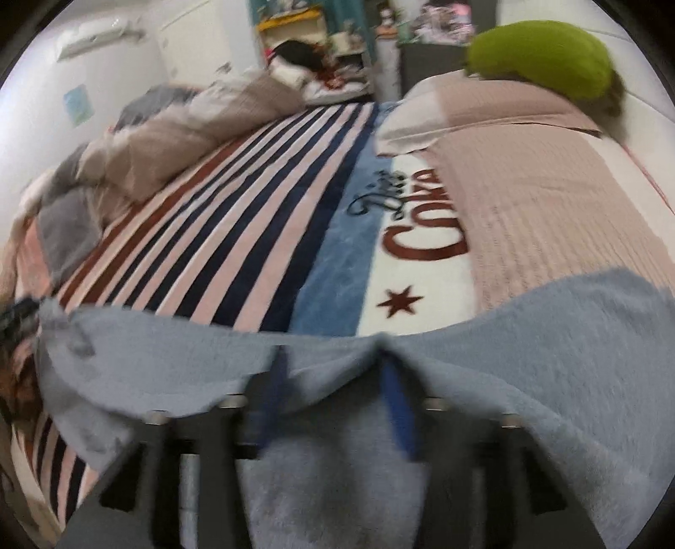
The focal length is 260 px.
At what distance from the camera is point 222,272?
312 mm

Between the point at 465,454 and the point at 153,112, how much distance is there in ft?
3.226

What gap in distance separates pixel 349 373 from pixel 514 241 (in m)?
0.174

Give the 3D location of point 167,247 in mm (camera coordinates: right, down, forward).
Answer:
(-287, -70, 387)

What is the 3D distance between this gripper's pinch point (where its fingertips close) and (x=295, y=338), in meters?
0.101

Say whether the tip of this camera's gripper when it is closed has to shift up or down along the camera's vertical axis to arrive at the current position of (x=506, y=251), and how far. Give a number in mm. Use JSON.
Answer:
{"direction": "up", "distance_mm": 67}

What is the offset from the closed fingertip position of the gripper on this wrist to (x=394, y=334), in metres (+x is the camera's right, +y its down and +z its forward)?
(0.052, 0.004, 0.084)

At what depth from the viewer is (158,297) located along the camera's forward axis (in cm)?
30.5

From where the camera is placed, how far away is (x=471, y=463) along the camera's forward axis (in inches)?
1.94

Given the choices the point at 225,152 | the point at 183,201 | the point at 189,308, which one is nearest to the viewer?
the point at 189,308

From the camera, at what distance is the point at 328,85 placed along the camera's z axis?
1353 mm

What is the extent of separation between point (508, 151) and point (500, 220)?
138mm

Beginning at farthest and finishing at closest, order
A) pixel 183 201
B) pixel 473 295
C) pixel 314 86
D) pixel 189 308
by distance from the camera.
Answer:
pixel 314 86
pixel 183 201
pixel 189 308
pixel 473 295

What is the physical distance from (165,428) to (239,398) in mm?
29

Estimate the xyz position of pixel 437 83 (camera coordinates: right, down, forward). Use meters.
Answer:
(0.287, -0.552, 0.500)

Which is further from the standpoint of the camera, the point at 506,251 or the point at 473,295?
the point at 473,295

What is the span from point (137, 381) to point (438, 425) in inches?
11.48

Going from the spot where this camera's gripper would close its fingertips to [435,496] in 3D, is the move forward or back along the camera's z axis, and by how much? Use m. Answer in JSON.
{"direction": "back", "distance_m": 0.087}

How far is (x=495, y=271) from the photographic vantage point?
0.184 meters

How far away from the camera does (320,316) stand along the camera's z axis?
0.795 feet

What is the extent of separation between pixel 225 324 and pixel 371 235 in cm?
19.3

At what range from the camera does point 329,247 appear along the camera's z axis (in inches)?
11.89

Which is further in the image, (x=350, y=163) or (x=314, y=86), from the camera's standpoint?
(x=314, y=86)

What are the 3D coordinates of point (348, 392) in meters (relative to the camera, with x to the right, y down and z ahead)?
(0.012, 0.072, 0.167)

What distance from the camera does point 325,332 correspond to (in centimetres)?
23.0

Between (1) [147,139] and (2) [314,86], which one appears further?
(2) [314,86]

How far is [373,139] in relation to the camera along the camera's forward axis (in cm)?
52.1
